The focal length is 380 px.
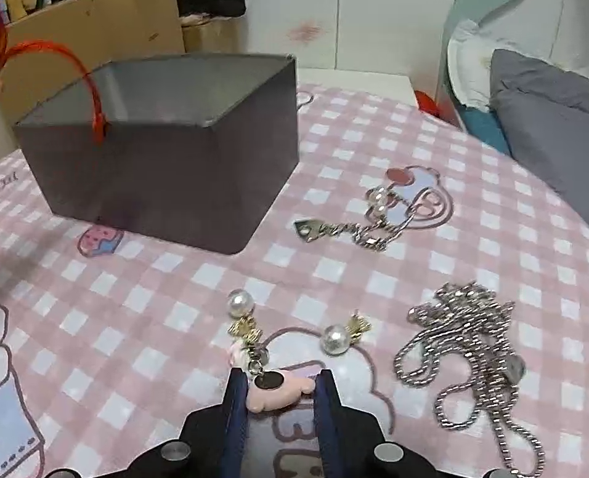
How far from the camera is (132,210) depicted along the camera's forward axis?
0.585 ft

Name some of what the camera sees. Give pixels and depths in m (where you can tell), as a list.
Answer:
- silver chain necklace [471, 360]
- pink charm [280, 390]: 0.123 m
- pink checked cloth [95, 317]: 0.152 m
- tin [182, 194]: 0.160 m
- keychain-like silver chain [360, 231]

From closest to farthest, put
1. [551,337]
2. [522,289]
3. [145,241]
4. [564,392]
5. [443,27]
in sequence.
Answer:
[564,392], [551,337], [522,289], [145,241], [443,27]

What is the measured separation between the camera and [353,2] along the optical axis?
1127 mm

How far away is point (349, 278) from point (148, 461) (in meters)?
0.12

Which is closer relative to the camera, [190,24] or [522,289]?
[522,289]

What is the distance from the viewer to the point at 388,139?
9.99 inches

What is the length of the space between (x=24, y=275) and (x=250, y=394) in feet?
0.49

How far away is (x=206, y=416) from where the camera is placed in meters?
0.09

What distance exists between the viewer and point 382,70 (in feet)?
4.22

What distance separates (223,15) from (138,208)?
3.714 ft

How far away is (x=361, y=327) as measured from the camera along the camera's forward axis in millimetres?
146

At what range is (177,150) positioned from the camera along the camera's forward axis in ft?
0.47

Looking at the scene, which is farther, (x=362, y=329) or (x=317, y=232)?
(x=317, y=232)

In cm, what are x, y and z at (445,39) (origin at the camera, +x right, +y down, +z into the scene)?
(52.5, -71.3, 113.2)

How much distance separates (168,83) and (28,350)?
0.579 ft

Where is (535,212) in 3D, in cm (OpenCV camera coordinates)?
(15.0, -2.1, 20.3)

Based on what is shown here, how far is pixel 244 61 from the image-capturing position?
0.663 feet
